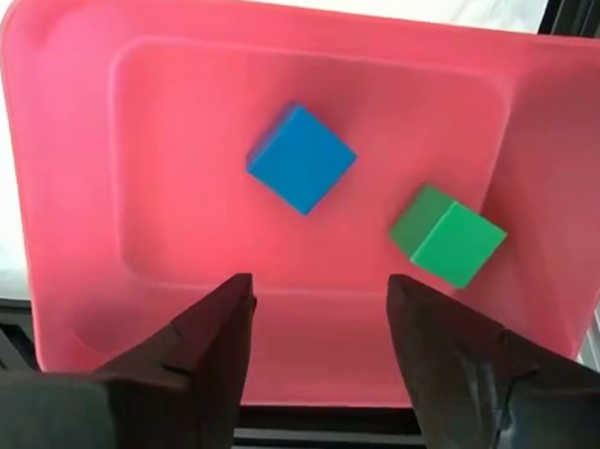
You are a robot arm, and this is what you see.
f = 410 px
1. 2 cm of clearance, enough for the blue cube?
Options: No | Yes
No
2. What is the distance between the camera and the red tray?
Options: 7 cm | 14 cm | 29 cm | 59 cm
14 cm
